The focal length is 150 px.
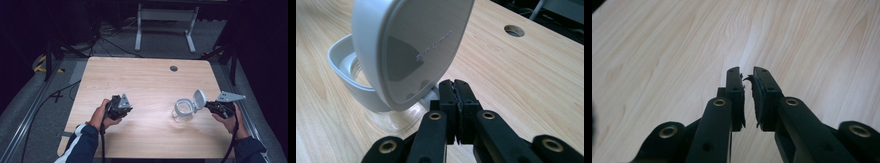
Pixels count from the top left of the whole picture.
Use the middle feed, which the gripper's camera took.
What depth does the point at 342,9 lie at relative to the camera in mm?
351

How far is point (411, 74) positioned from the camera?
0.083 m

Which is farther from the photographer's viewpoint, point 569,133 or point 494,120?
point 569,133

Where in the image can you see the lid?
[411, 43]

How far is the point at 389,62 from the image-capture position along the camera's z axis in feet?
0.198

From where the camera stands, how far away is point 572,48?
0.331m

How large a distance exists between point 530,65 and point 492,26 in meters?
0.133

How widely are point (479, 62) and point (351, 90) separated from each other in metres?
0.224

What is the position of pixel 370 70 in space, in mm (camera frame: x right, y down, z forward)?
(-28, -4, 61)

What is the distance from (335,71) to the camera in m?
0.113

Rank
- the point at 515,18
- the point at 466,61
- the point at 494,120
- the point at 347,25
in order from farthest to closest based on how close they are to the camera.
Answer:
the point at 515,18, the point at 347,25, the point at 466,61, the point at 494,120

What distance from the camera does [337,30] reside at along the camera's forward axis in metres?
0.303

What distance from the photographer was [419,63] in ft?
0.275

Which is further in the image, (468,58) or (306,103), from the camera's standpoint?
(468,58)

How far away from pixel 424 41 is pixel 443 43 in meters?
0.020

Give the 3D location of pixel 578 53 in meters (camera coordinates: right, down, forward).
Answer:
(0.304, -0.062, 0.322)

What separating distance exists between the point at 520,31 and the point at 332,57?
1.284 ft

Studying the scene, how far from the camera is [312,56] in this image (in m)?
0.255
